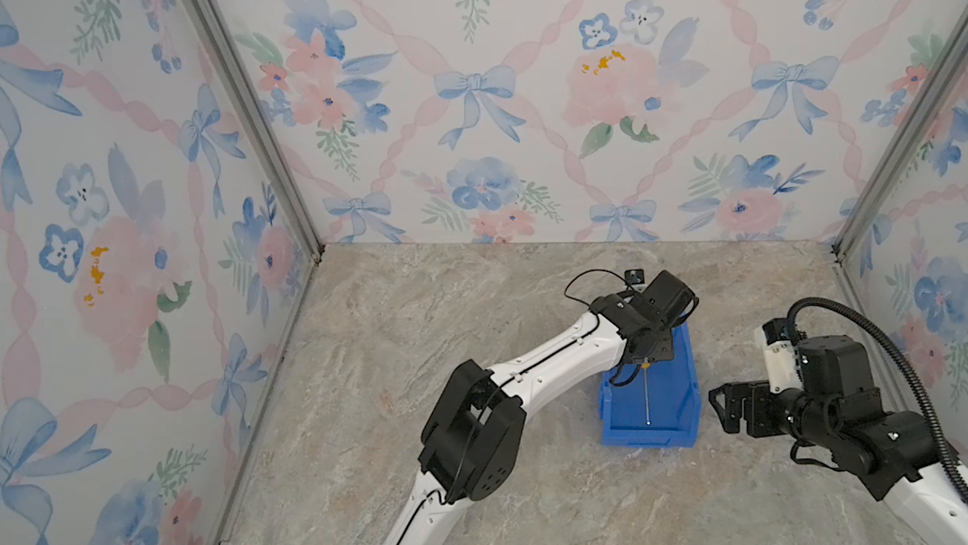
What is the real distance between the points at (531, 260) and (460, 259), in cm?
15.5
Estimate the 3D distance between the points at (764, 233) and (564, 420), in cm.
64.1
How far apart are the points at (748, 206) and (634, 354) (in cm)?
63.9
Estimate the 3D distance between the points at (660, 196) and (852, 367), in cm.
66.3
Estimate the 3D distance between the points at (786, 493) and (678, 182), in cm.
61.8
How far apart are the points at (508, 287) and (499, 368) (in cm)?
57.9
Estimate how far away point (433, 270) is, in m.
1.19
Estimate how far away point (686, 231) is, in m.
1.24
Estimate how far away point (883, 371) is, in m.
1.05
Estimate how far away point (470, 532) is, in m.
0.85
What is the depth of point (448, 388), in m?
0.58
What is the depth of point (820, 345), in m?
0.60
